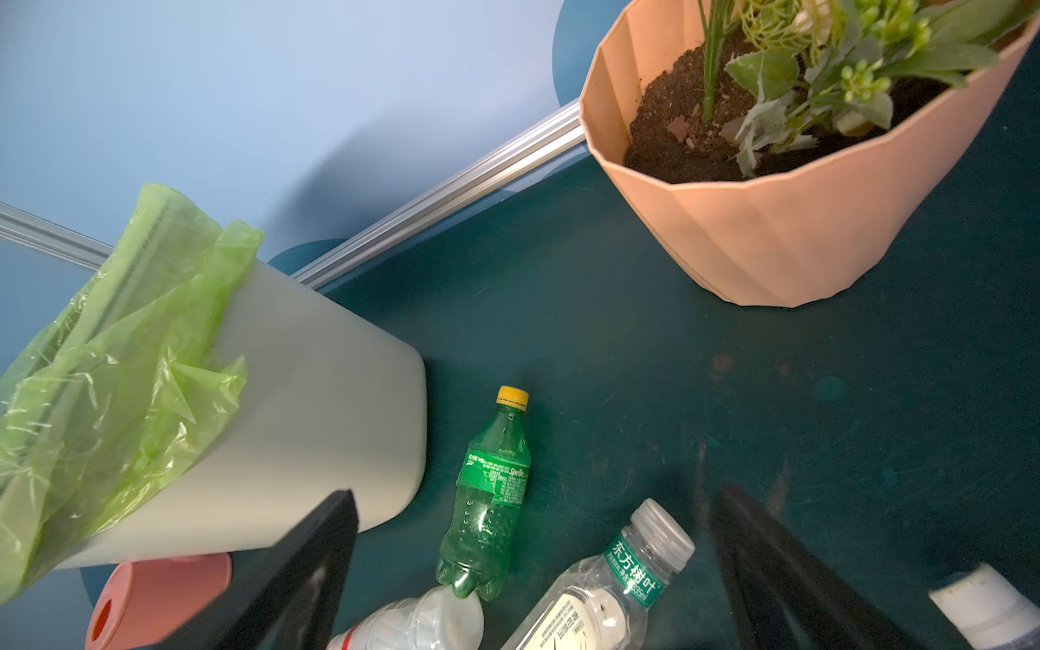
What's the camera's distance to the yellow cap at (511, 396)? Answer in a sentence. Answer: From the lens, the yellow cap at (511, 396) is about 35.2 centimetres away.
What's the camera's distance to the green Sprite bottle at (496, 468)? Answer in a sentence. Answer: From the lens, the green Sprite bottle at (496, 468) is about 31.8 centimetres away.
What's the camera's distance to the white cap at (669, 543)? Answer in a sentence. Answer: From the lens, the white cap at (669, 543) is about 24.0 centimetres away.
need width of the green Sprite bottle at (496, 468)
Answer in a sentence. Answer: From the image, the width of the green Sprite bottle at (496, 468) is estimated at 5.9 centimetres.
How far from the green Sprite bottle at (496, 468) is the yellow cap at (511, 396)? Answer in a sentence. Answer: The distance separating the yellow cap at (511, 396) and the green Sprite bottle at (496, 468) is roughly 6.2 centimetres.
